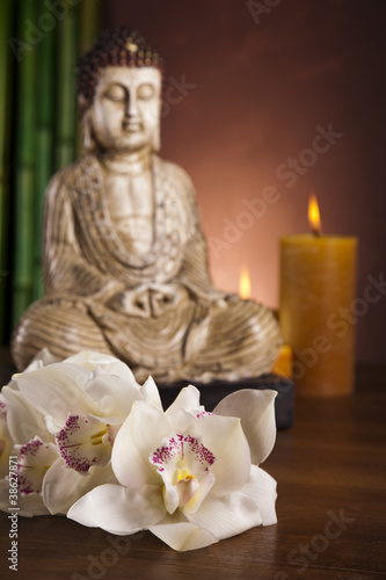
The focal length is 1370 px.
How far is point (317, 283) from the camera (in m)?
1.02
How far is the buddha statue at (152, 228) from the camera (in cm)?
101.6
